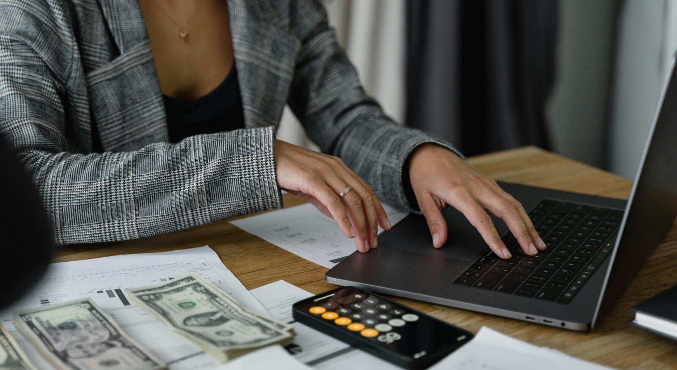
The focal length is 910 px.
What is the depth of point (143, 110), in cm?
101.3
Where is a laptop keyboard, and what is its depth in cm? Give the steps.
Pixel: (554, 263)
Endpoints: (455, 283), (621, 217)
Size in pixels = √((621 - 455)² + (283 - 217)²) = 179 px
Actual size ≈ 16.2 cm
Distance = focal length × actual size / size in pixels = 910 × 16.2 / 179 = 82.4 cm
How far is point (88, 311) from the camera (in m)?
0.730
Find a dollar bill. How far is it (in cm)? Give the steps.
Pixel: (209, 316)
Endpoints: (127, 289), (286, 343)
Size in pixels = √((286 - 127)² + (343 - 289)²) = 168 px
Actual size ≈ 13.3 cm
Distance = focal length × actual size / size in pixels = 910 × 13.3 / 168 = 72.0 cm
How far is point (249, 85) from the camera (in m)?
1.106
